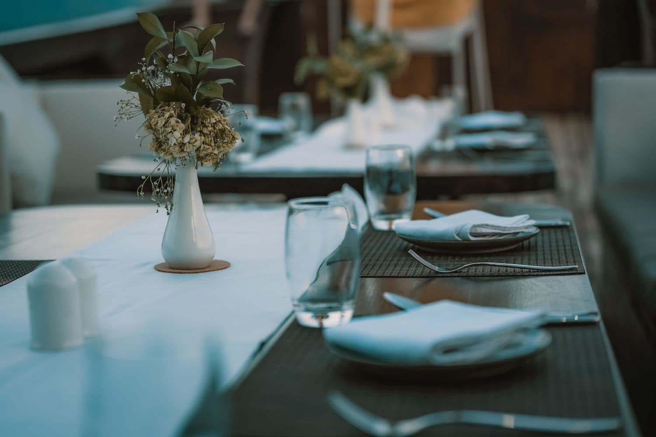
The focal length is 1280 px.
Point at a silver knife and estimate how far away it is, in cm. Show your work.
Location: (549, 315)
Endpoints: (382, 295), (597, 319)
Span in the image = √((597 - 382)² + (319 - 295)²) = 216 px
Actual span ≈ 22.9 cm
Distance = focal length × actual span / span in the image = 1280 × 22.9 / 216 = 135.7 cm
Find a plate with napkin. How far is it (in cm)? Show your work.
Location: (441, 339)
Endpoints: (327, 343), (549, 335)
Span in the image = √((549 - 327)² + (343 - 335)²) = 222 px
Actual span ≈ 21.1 cm
Distance = focal length × actual span / span in the image = 1280 × 21.1 / 222 = 121.7 cm
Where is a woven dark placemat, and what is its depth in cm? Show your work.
Location: (529, 251)
Endpoints: (362, 257), (578, 253)
Span in the image = √((578 - 362)² + (257 - 253)²) = 216 px
Actual span ≈ 28.3 cm
Distance = focal length × actual span / span in the image = 1280 × 28.3 / 216 = 167.7 cm
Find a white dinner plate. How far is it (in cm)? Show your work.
Location: (457, 370)
Endpoints: (335, 354), (549, 342)
Span in the image = √((549 - 335)² + (354 - 342)²) = 214 px
Actual span ≈ 20.1 cm
Distance = focal length × actual span / span in the image = 1280 × 20.1 / 214 = 120.2 cm
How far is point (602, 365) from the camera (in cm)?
122.5
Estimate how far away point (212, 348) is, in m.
1.310
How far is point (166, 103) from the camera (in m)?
1.602
